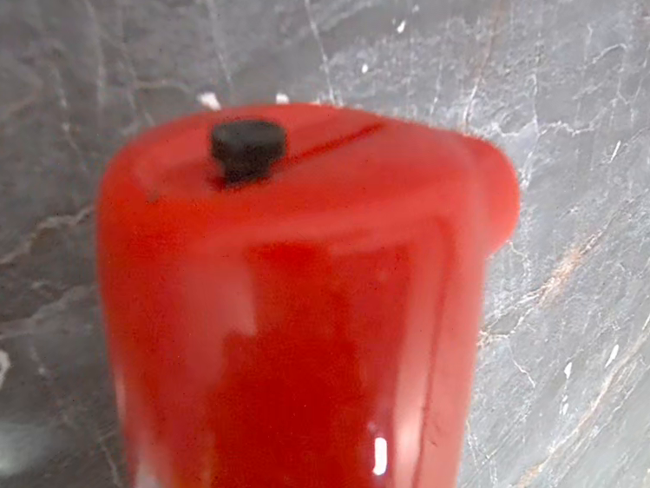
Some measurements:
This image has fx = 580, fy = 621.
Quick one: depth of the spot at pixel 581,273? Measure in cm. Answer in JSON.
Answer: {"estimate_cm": 20.1}
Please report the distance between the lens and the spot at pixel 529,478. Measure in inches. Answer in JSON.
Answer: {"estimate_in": 9.6}
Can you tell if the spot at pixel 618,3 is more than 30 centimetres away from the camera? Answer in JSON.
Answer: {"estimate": false}
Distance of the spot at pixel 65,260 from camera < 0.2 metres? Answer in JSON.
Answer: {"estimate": true}
